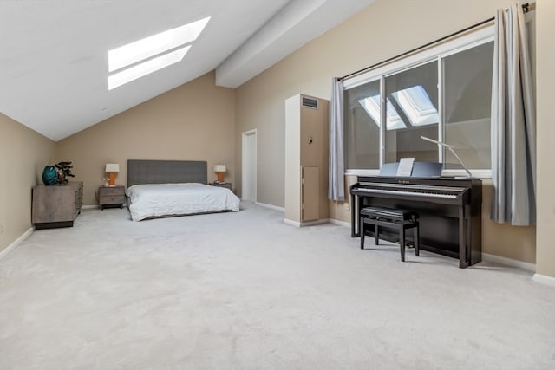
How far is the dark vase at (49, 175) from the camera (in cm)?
426.2
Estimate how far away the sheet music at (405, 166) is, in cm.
324.6
